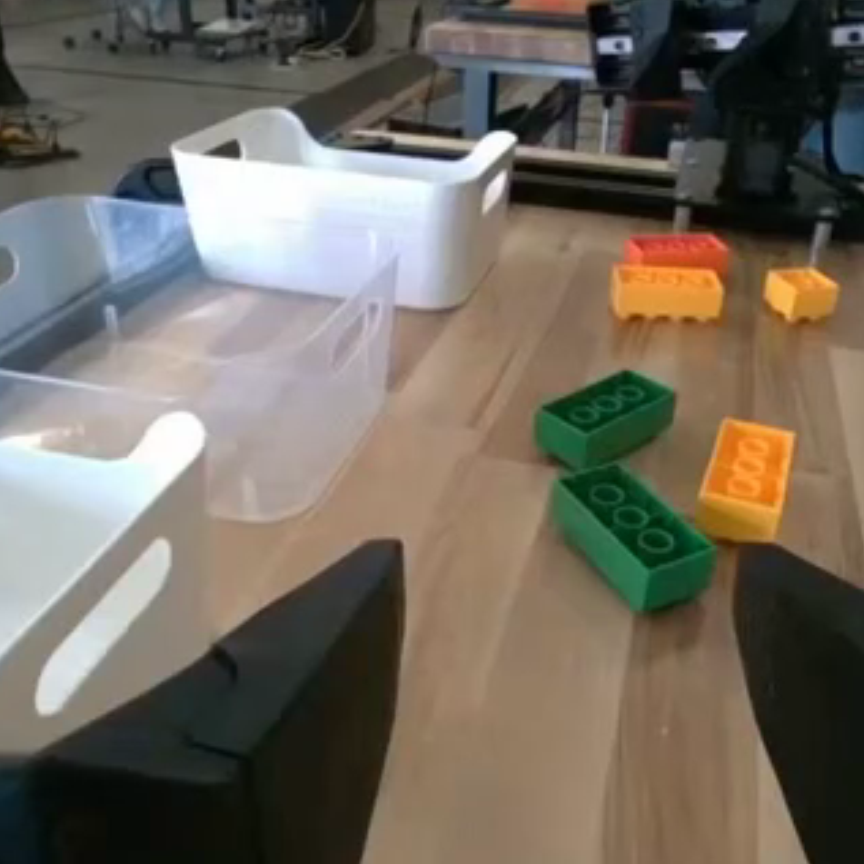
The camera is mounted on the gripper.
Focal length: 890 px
For the green block located at (x=652, y=557) to be kept by the crop, which half of the frame should be trimmed off, right or left?
left

Stitching this image onto the right end of a panorama, would the green block located at (x=652, y=557) sit nearer the stitch line than the far edge?
no

